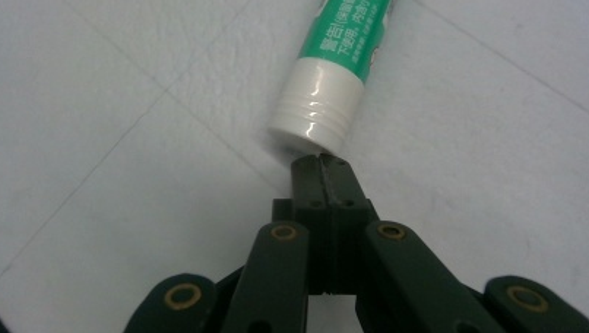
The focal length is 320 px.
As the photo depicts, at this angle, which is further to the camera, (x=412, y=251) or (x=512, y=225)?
(x=512, y=225)

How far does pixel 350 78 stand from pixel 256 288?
0.080m

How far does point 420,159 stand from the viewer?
11.5cm

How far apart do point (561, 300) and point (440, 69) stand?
0.292 feet

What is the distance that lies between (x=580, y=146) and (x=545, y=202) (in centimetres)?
2.4

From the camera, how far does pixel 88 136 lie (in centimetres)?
12.9

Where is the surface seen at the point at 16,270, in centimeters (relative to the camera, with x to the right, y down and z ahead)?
(-11.0, 4.1, 12.3)

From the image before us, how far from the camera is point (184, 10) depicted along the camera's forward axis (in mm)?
134

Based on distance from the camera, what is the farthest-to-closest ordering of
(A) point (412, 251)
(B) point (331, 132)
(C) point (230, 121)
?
(C) point (230, 121), (B) point (331, 132), (A) point (412, 251)

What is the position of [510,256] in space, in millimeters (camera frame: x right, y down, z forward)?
(72, 30, 107)

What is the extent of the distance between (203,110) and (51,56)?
0.077 meters

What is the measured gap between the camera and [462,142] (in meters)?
0.115

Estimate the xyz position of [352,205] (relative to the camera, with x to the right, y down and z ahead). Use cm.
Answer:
(1.4, 0.9, 7.7)

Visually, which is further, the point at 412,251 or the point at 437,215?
the point at 437,215

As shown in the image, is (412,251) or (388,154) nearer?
(412,251)

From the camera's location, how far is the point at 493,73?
118mm

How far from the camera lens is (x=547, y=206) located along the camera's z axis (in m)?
0.109

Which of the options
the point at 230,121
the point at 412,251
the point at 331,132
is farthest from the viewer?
the point at 230,121

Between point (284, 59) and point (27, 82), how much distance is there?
0.374 feet

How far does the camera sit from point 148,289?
0.117 m

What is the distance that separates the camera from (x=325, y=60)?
109 mm

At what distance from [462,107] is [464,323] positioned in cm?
9.1

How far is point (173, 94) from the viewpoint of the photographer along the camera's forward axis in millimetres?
128
